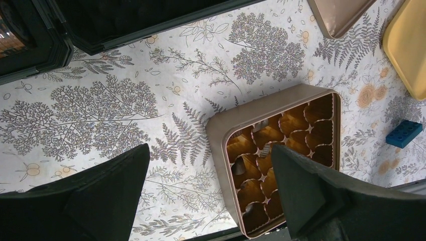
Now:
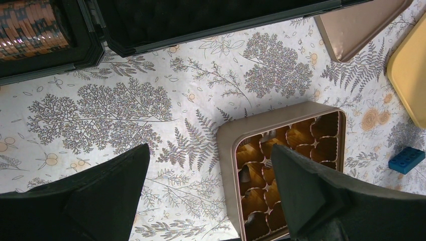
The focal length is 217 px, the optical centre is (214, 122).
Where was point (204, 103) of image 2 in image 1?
[191, 94]
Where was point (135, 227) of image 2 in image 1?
[133, 227]
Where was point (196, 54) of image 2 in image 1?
[177, 43]
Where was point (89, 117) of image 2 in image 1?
[68, 121]
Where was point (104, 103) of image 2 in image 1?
[82, 105]
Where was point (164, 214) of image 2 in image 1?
[160, 212]
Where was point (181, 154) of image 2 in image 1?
[171, 150]
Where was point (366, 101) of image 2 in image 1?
[362, 77]
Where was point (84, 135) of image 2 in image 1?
[65, 141]
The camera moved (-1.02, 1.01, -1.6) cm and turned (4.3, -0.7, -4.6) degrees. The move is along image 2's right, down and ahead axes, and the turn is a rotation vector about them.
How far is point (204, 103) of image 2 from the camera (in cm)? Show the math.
In image 1: (191, 94)
Lens distortion: small
Without the rotation = (191, 94) rotated by (-4.3, 0.7, 4.6) degrees = (195, 109)
Shift in x = 195 - 204 = -9 px, too small to triangulate
Estimated depth ≈ 29.3 cm
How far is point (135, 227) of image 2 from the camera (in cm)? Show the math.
In image 1: (133, 227)
Lens distortion: small
Without the rotation = (133, 227) rotated by (-4.3, 0.7, 4.6) degrees = (124, 240)
Shift in y = 240 - 227 = 13 px
Pixels from centre = 240 - 122 = 118 px
Depth = (focal length · move down - pixels from centre · move ahead) / shift = (217 · 1.01 - 118 · (-1.6)) / 13 = (219.17 - (-188.8)) / 13 = 407.97 / 13 = 31.4 cm
